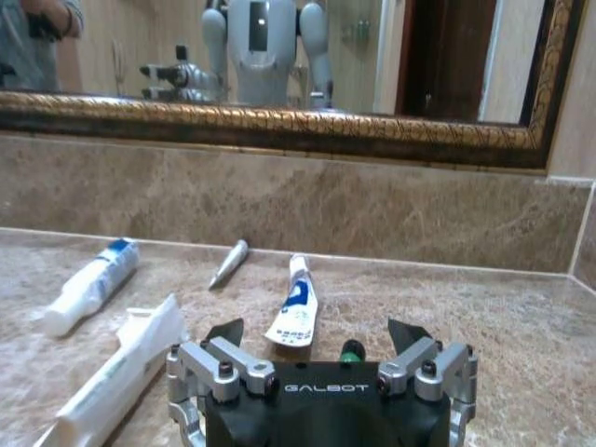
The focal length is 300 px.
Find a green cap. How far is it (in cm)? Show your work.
Location: (350, 350)
Opposite edges: (342, 350), (365, 350)
Apparent size = 365 − 342 = 23 px
Actual size ≈ 2.2 cm
Depth = focal length × actual size ÷ apparent size = 300 × 2.2 ÷ 23 = 28.7 cm
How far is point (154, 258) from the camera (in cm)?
47.8
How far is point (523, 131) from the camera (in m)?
0.449
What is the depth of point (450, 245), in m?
0.505
